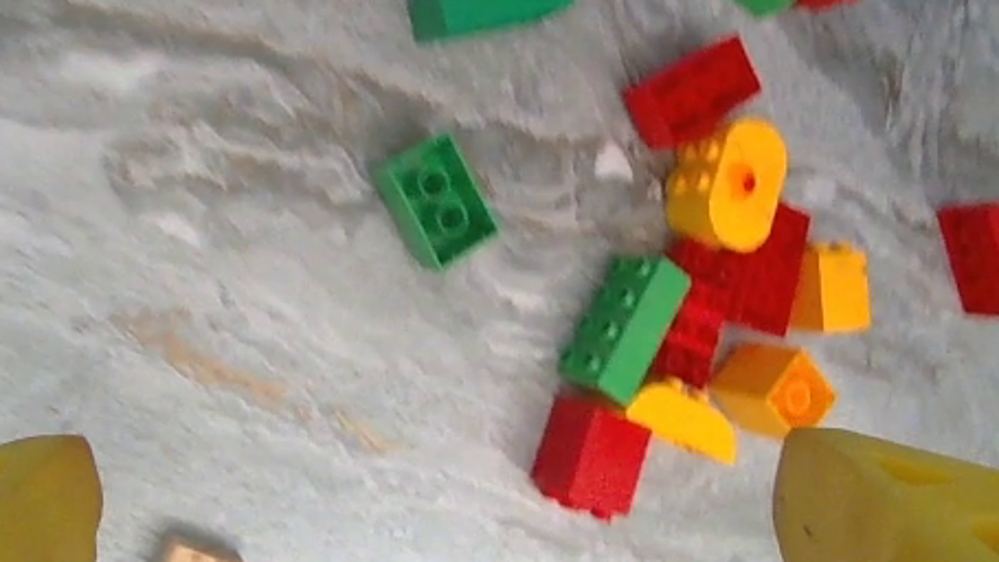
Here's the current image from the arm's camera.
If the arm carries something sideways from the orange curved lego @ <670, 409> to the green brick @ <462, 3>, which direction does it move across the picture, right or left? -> Left.
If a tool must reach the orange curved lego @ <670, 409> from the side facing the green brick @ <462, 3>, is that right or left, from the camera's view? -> Left.
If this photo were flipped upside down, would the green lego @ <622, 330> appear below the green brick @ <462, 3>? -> No.
